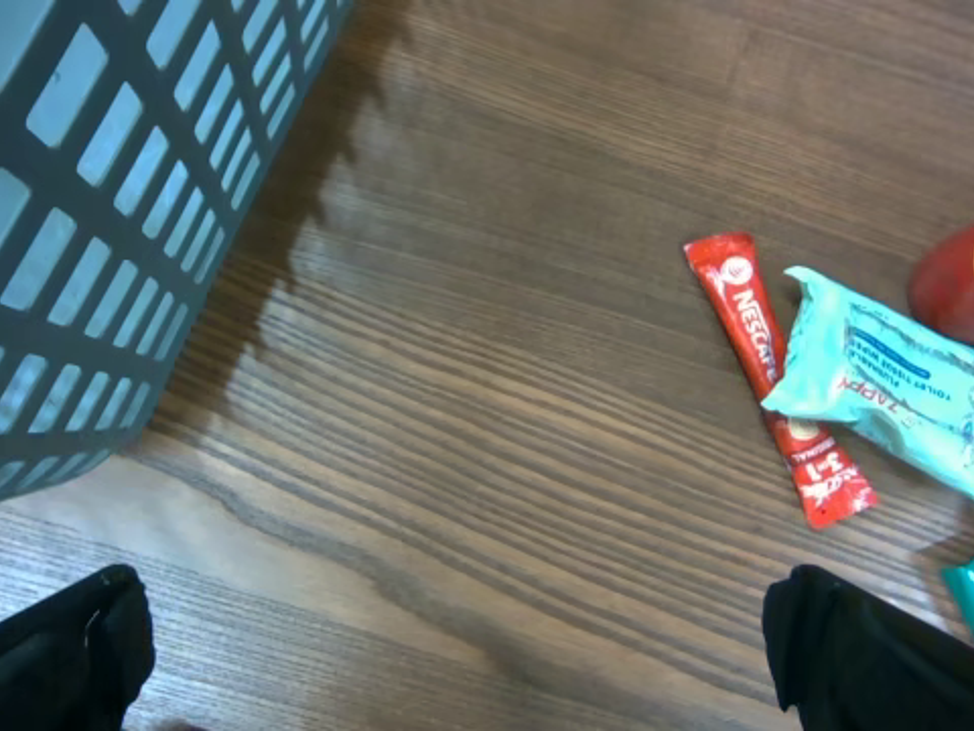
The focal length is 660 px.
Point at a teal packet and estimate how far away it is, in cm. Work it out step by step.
Position in the image: (879, 376)
Edge pixels: (869, 439), (920, 326)
Size in pixels = sqrt((920 - 869)**2 + (439 - 326)**2) = 124 px
Real size ~ 6.1 cm
Distance = focal length * real size / size in pixels = 660 * 6.1 / 124 = 32.5 cm
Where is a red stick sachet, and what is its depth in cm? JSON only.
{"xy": [835, 488], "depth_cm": 31.7}
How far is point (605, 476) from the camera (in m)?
0.32
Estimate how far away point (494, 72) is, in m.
0.35
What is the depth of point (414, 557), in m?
0.31
